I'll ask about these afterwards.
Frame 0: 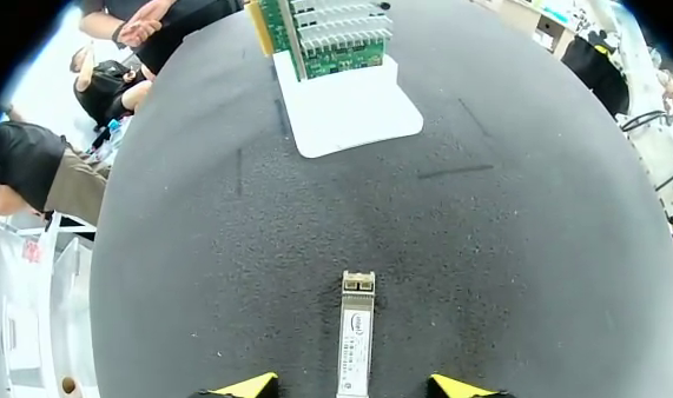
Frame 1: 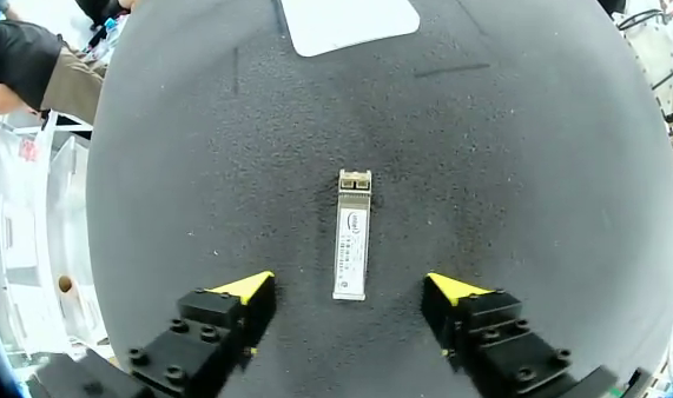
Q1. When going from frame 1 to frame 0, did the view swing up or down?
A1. Up

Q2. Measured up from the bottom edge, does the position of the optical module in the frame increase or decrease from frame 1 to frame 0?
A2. Decrease

